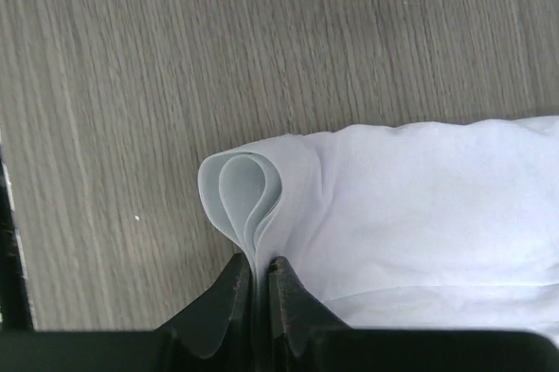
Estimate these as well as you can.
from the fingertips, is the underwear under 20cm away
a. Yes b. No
a

